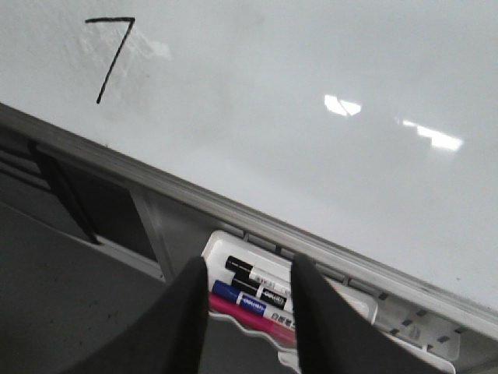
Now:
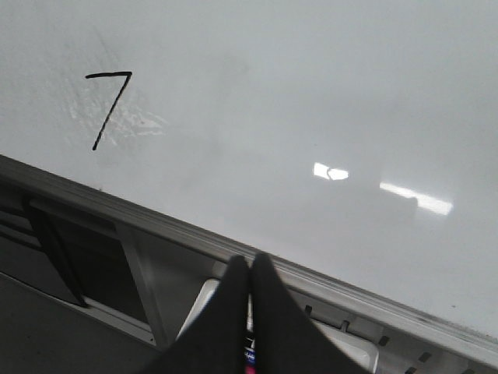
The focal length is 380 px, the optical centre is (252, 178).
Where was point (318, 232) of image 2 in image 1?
[328, 200]
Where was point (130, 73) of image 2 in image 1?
[133, 19]
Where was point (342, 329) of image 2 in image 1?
[344, 282]
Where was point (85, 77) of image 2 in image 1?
[85, 21]
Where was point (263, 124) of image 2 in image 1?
[276, 84]
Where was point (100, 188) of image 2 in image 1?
[106, 144]
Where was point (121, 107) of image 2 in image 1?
[125, 57]
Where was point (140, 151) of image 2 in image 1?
[146, 106]
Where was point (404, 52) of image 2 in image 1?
[438, 10]
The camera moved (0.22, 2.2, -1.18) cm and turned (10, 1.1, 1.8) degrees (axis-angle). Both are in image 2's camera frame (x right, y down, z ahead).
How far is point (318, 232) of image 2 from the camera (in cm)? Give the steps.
In image 1: (328, 200)
Lens distortion: small
With the camera's turn undone = (328, 200) rotated by (-10, -1.1, -1.8) degrees = (324, 265)
Parallax in y = 265 - 232 = 33 px
Pixels from centre = 265 - 178 = 87 px
Depth = (focal length · move down - pixels from centre · move ahead) / parallax = (380 · 2.2 - 87 · (-1.18)) / 33 = (836 - (-102.66)) / 33 = 938.66 / 33 = 28.4 cm
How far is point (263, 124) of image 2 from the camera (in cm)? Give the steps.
In image 1: (276, 84)
Lens distortion: small
With the camera's turn undone = (276, 84) rotated by (-10, -1.1, -1.8) degrees = (266, 152)
Parallax in y = 152 - 124 = 28 px
Pixels from centre = 152 - 178 = -26 px
Depth = (focal length · move down - pixels from centre · move ahead) / parallax = (380 · 2.2 - (-26) · (-1.18)) / 28 = (836 - 30.68) / 28 = 805.32 / 28 = 28.8 cm
